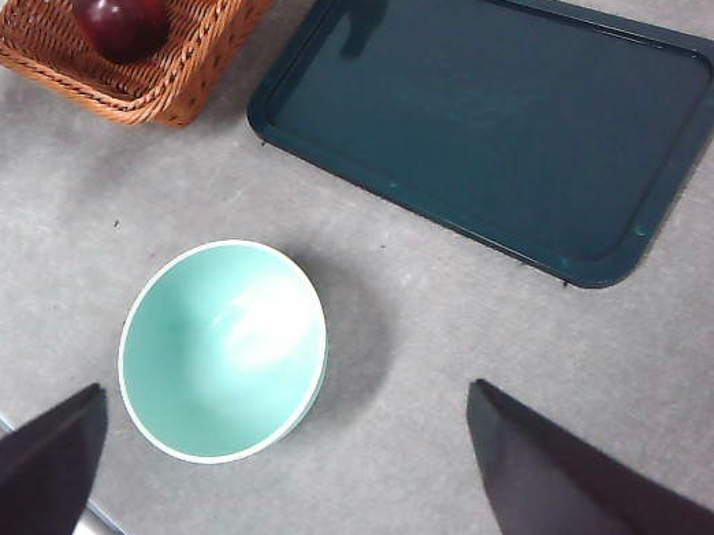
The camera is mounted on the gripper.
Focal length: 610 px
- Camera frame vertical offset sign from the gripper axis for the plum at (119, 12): up
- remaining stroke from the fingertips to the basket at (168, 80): 31 centimetres
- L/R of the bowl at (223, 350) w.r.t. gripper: left
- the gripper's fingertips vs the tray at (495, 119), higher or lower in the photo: lower
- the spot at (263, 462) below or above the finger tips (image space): below
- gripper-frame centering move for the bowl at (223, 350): 4 centimetres to the left and 12 centimetres down
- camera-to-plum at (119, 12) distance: 45 centimetres
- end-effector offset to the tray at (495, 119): 13 centimetres to the right, 1 centimetre up, 28 centimetres forward
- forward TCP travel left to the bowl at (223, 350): 23 centimetres
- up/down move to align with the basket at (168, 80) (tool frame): 3 centimetres up
